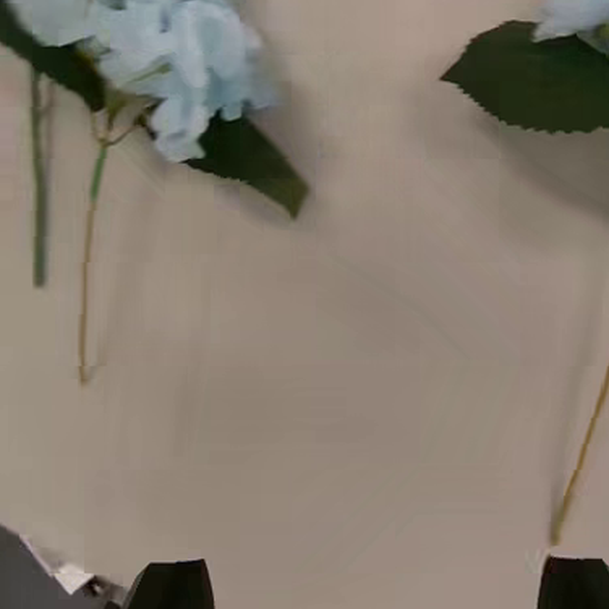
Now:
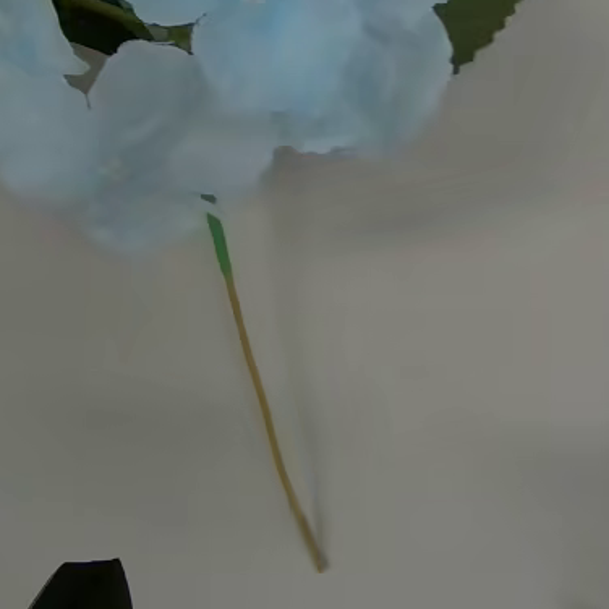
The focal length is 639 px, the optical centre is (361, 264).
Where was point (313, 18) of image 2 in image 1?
out of view
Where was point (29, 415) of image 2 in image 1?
[378, 340]
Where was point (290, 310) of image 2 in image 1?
out of view
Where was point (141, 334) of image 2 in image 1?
[510, 311]
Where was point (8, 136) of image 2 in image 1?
out of view
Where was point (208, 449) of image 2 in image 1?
[511, 415]
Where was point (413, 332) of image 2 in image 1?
out of view
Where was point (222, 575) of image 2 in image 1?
[459, 522]
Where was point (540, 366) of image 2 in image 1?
out of view
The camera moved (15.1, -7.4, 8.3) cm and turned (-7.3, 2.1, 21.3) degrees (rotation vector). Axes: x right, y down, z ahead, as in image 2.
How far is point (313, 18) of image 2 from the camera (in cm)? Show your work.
Same point in image 1: out of view, so can't triangulate
Estimated depth ≈ 10.6 cm
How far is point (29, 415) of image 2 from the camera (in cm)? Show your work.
Same point in image 1: (378, 340)
Lens distortion: small
With the camera's turn undone = (378, 340) rotated by (7.3, -2.1, -21.3) degrees = (366, 253)
Shift in x = 366 - 29 = 337 px
Pixels from centre = 366 - 361 = 5 px
Depth = (focal length · move right - pixels from centre · move ahead) / shift = (639 · 15.1 - 5 · 8.3) / 337 = (9648.9 - 41.5) / 337 = 9607.4 / 337 = 28.5 cm
